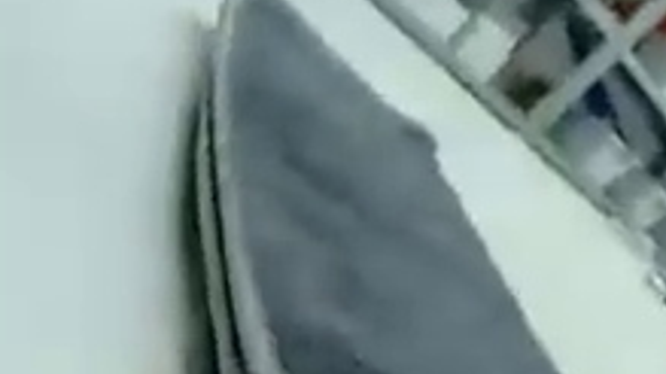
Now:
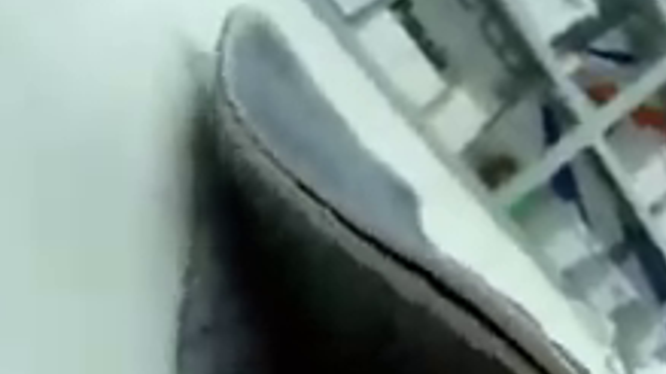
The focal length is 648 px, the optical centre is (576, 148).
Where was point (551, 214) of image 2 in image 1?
[587, 132]
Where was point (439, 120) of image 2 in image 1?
[466, 49]
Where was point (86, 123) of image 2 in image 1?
[99, 109]
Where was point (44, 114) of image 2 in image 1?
[58, 108]
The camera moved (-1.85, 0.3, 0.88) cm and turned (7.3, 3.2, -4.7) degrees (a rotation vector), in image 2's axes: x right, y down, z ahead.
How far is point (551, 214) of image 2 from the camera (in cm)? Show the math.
In image 1: (587, 132)
Lens distortion: small
With the camera's turn undone = (587, 132) rotated by (-7.3, -3.2, 4.7) degrees = (549, 214)
Parallax in x = 549 - 551 = -2 px, too small to triangulate
Depth ≈ 321.7 cm
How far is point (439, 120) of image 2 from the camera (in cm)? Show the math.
In image 1: (466, 49)
Lens distortion: small
With the camera's turn undone = (466, 49) rotated by (-7.3, -3.2, 4.7) degrees = (435, 122)
Parallax in x = 435 - 439 = -4 px, too small to triangulate
Depth ≈ 264.4 cm
